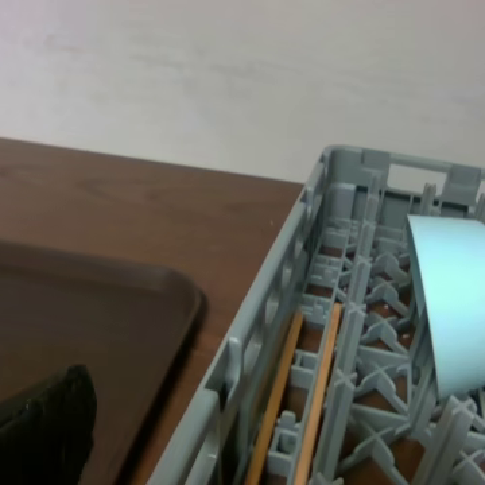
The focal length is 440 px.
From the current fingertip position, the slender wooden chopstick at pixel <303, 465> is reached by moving 3 mm to the right, 140 mm down and 94 mm forward.
